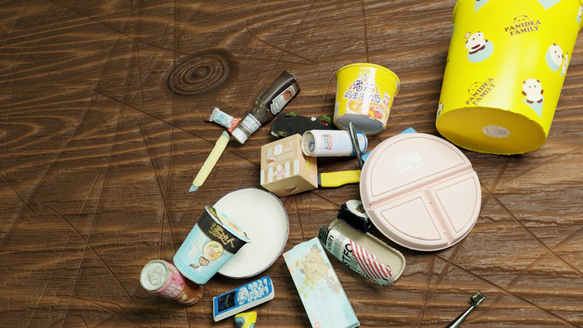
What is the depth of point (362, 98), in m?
0.83
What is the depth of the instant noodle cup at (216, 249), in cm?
79.1
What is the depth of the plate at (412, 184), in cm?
77.2
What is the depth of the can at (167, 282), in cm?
78.9
